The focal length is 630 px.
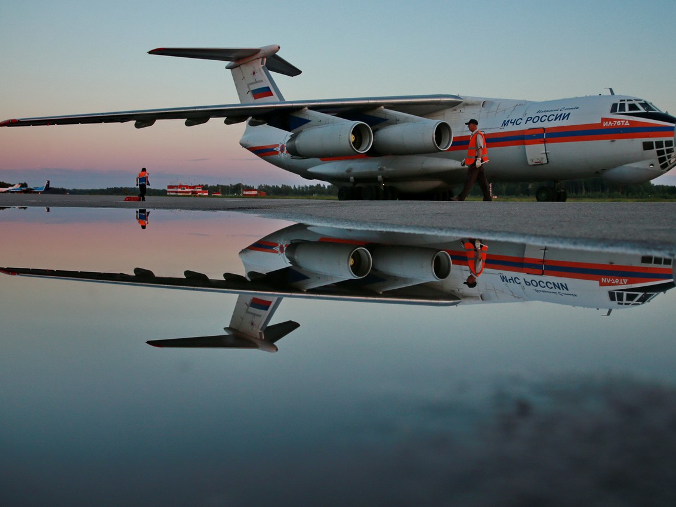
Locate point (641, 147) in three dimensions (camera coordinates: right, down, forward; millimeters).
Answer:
(5334, -1871, 10977)

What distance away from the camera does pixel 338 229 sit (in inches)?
228

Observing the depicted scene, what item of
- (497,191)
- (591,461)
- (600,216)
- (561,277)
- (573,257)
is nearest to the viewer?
(591,461)

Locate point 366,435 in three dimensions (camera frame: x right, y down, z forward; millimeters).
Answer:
(46, 295, 1024)

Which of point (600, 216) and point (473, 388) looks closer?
point (473, 388)

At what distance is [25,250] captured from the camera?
4.54 meters

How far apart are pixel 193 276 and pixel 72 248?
1969mm

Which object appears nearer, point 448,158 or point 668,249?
point 668,249

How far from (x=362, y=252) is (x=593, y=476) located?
2.99 meters

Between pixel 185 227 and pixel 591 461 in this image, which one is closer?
pixel 591 461

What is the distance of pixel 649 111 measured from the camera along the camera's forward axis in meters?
10.9

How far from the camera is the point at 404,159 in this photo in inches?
559

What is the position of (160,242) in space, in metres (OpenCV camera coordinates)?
(-1.42, -0.09, 5.11)

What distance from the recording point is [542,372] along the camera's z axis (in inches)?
53.4

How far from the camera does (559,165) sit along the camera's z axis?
39.1 feet

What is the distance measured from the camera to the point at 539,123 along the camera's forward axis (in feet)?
39.1

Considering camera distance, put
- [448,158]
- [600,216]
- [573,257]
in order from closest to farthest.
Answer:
[573,257]
[600,216]
[448,158]

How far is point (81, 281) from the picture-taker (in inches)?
117

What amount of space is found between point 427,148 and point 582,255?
9899 millimetres

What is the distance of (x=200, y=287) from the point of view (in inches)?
110

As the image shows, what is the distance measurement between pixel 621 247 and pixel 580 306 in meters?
1.74

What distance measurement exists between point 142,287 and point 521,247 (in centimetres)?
228

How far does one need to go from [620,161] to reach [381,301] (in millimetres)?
10412
